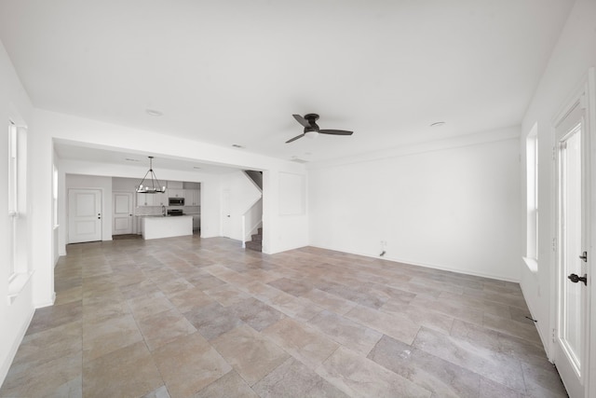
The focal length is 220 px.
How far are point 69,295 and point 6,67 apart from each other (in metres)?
3.26

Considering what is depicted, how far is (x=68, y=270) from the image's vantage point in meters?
4.80

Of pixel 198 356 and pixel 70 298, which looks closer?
pixel 198 356

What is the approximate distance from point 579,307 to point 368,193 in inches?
171

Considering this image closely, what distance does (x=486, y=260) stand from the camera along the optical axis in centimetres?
425

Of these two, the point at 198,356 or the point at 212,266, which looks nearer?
the point at 198,356

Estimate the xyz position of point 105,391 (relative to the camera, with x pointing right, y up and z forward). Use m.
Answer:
(-1.50, -1.49, 1.73)

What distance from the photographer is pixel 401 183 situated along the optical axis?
5.32 meters

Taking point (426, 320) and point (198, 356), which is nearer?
point (198, 356)

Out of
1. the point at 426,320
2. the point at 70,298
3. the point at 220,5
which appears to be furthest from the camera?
the point at 70,298

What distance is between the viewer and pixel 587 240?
1344mm

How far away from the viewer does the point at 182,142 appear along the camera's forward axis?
4.45 m

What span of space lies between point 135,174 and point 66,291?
5281 millimetres

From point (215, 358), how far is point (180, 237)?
28.0ft

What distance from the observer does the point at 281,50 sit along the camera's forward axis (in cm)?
190

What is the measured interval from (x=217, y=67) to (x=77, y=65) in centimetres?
130

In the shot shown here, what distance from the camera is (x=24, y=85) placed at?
2.46 meters

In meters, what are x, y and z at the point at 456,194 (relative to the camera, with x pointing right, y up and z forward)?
(3.26, 0.10, 4.56)

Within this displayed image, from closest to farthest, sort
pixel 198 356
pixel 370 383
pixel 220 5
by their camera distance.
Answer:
pixel 220 5 < pixel 370 383 < pixel 198 356

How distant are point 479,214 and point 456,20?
3964mm

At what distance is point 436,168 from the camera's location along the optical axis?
15.8 ft

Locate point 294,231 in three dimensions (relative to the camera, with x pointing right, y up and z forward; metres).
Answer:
(-0.10, -1.04, 7.09)

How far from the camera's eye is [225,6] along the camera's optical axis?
4.80 feet
